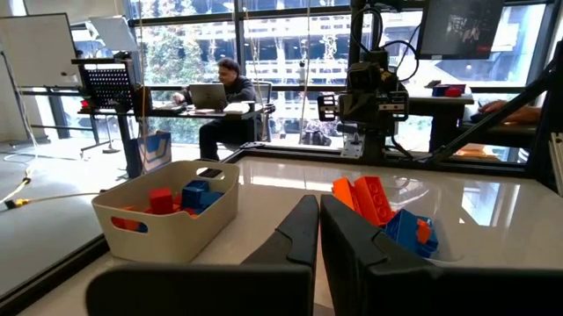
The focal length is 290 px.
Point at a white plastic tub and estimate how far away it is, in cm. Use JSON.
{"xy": [179, 235], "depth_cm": 34.9}
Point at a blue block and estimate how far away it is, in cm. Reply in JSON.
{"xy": [190, 192], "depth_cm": 45.4}
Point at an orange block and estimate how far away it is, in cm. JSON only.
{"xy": [378, 213], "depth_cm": 34.4}
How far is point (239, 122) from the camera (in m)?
2.525
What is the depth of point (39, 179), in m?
2.971
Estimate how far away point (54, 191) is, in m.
2.684
